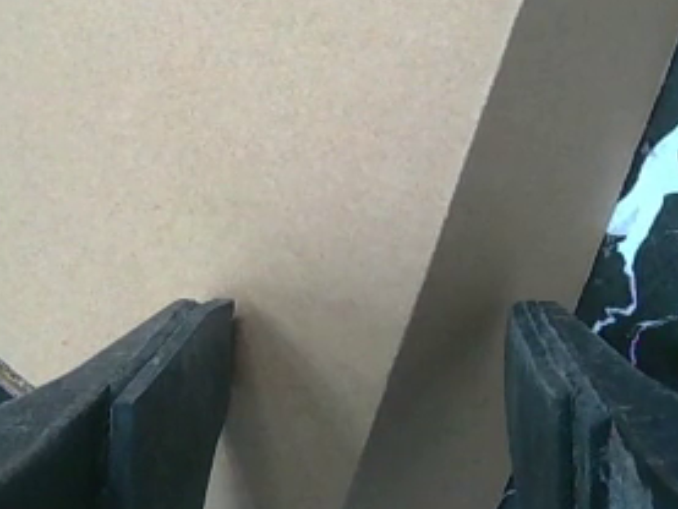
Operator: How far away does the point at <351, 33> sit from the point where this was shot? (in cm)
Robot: Around 13.6 cm
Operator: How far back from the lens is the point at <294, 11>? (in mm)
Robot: Around 142 mm
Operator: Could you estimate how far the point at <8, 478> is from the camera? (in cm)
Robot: Around 7.8 cm
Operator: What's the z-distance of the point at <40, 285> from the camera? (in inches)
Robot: Around 7.0 in
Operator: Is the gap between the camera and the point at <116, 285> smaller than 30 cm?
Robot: Yes
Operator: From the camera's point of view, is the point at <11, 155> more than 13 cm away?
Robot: Yes
